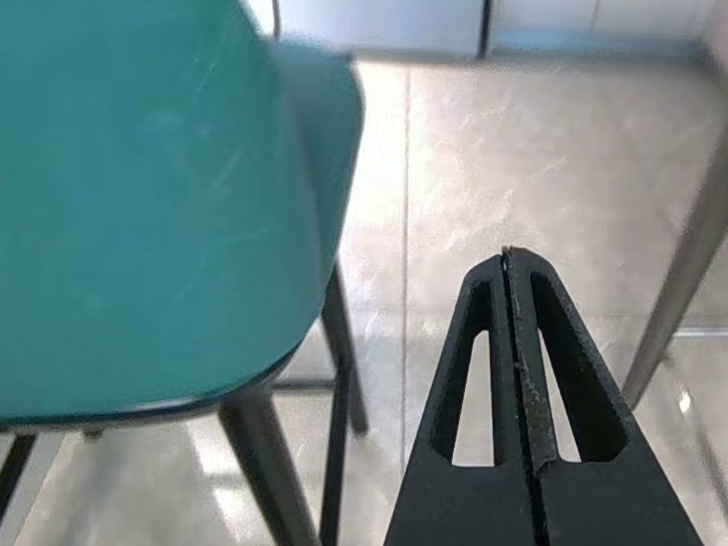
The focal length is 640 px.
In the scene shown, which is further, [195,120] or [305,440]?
[305,440]

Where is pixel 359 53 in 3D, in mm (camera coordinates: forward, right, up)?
(2096, -9, 703)

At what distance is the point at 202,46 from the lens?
232mm

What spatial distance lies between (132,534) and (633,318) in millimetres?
934

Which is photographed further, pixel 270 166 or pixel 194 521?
pixel 194 521

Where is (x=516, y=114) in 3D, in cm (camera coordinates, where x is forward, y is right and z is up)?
(183.8, 44.7, 46.2)

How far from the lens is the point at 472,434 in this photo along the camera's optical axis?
3.321 ft

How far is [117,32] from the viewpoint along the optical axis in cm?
21.0

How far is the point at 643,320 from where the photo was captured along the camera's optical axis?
120.1 centimetres

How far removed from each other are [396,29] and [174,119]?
1.943 m

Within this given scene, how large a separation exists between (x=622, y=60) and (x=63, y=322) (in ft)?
7.297

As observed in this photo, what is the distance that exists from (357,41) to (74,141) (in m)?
1.969

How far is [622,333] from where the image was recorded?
1.179 meters

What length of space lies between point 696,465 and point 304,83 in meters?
0.845

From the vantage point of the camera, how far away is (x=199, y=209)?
27.6 cm

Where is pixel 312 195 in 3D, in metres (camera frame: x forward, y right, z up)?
(0.359, -0.027, 0.042)

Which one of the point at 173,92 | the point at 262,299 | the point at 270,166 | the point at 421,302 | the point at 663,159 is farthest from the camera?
the point at 663,159

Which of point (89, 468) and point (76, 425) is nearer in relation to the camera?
point (76, 425)

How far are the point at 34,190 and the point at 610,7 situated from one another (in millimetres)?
2170

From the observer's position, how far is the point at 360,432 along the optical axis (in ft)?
3.360

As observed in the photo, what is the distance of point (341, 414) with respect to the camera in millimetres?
824

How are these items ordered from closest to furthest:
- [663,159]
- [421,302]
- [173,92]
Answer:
[173,92] < [421,302] < [663,159]

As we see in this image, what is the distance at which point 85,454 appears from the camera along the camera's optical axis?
1013mm
